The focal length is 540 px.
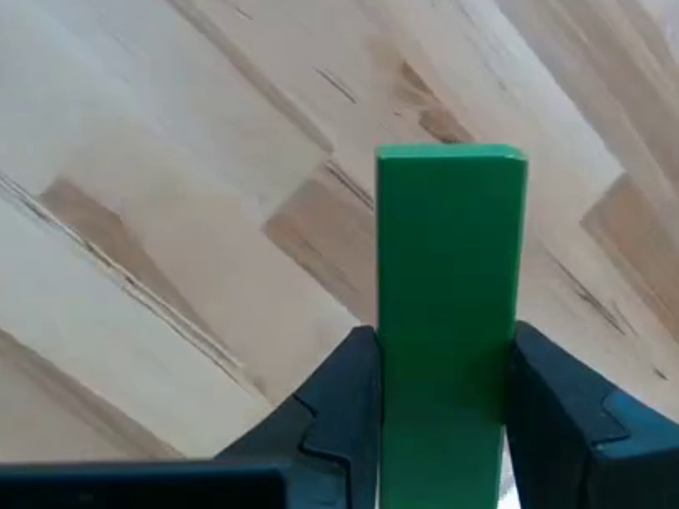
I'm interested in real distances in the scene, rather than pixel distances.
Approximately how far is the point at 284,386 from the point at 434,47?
0.152 metres

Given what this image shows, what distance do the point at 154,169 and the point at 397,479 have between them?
5.96 inches

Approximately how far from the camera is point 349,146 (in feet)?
0.714

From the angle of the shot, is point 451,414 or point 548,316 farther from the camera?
point 548,316

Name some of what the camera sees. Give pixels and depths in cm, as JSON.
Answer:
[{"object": "green block", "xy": [449, 287], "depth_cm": 8.9}]

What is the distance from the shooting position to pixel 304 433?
0.065m

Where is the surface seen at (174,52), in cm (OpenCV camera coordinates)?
(-5.9, -7.3, 20.0)

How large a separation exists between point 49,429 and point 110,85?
0.131 meters

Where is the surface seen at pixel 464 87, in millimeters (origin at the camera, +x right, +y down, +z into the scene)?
(52, -69, 222)

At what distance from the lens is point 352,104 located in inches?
8.46

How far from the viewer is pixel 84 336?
0.211m

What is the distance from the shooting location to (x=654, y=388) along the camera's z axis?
268 millimetres

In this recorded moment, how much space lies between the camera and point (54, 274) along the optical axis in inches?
8.08

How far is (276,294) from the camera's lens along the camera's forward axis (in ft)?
0.729

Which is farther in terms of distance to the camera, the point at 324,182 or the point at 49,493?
the point at 324,182

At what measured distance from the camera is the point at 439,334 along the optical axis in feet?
0.299

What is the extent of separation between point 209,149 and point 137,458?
0.126 meters

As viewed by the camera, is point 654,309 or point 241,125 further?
point 654,309
